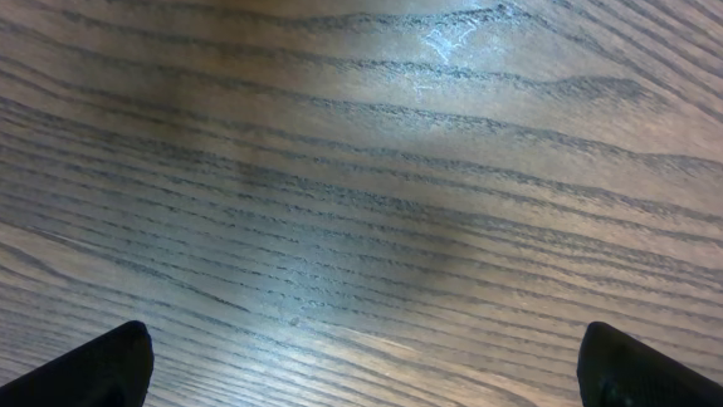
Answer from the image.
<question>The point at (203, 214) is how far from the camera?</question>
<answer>I'd say 132 mm.</answer>
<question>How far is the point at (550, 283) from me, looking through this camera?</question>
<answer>It's about 153 mm away.</answer>
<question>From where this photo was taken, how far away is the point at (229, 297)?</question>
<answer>Close to 144 mm.</answer>
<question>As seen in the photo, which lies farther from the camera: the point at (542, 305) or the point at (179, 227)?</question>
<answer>The point at (542, 305) is more distant.</answer>
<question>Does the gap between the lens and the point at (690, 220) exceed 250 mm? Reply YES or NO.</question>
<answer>NO</answer>
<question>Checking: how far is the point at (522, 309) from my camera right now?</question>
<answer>157 mm.</answer>
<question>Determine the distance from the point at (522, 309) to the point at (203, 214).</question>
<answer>About 122 mm.</answer>
